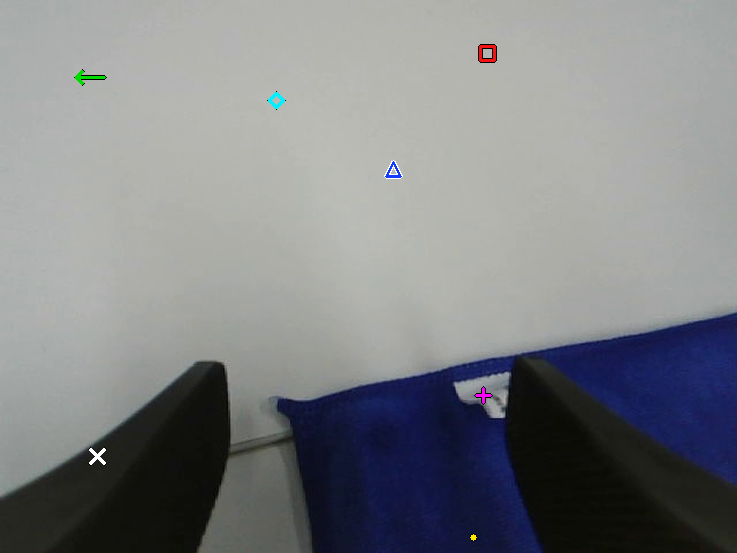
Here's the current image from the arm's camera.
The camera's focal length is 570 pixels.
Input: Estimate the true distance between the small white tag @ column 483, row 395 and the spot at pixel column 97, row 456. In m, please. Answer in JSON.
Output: {"estimate_m": 0.150}
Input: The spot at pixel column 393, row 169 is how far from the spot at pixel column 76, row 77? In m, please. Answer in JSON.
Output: {"estimate_m": 0.148}
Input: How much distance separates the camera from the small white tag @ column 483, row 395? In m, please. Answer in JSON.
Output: {"estimate_m": 0.206}
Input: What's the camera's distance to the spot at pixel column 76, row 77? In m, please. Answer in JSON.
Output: {"estimate_m": 0.258}
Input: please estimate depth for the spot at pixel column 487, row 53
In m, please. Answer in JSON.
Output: {"estimate_m": 0.336}
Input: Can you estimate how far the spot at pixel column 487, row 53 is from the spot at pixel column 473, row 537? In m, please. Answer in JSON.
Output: {"estimate_m": 0.262}
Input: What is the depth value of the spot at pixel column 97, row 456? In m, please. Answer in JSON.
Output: {"estimate_m": 0.080}
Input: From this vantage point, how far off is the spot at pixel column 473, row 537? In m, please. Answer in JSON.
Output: {"estimate_m": 0.180}
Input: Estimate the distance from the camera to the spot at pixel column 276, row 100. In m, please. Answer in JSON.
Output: {"estimate_m": 0.277}
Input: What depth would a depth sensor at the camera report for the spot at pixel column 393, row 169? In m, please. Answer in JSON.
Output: {"estimate_m": 0.267}
